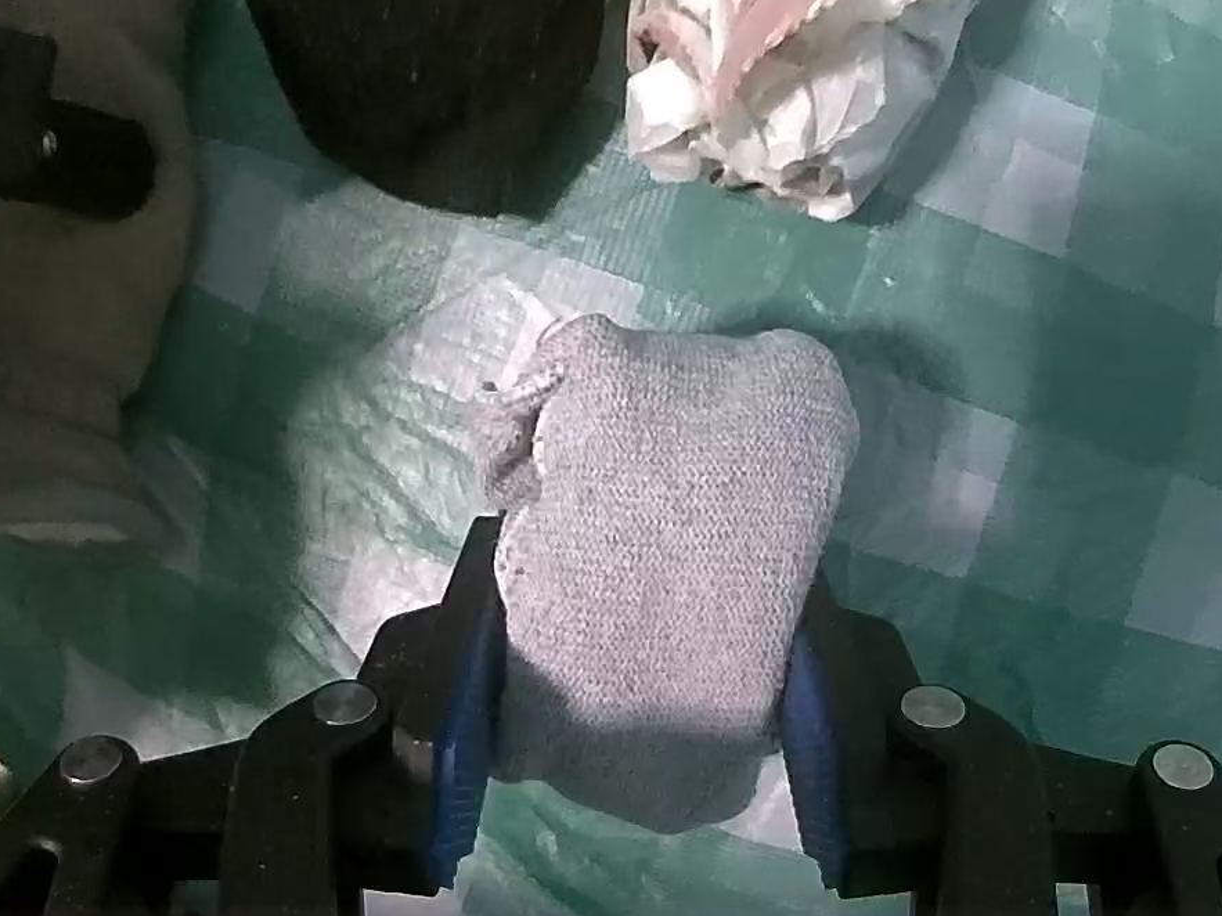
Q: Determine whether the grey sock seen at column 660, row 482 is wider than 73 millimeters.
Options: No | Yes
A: No
